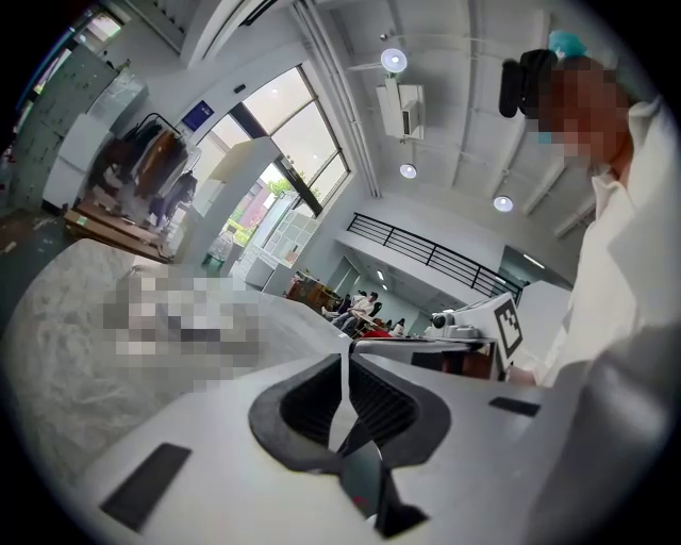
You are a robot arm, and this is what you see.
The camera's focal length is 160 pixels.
sensor-to-spot at (199, 253) distance:
1.32 meters
the spot at (208, 304) depth:
0.38 meters
camera distance the spot at (476, 269) minus the spot at (293, 176):
0.56 meters
farther-by the spot at (350, 242) vs the spot at (259, 185):
2.07 meters
range to the spot at (428, 136):
3.49 meters
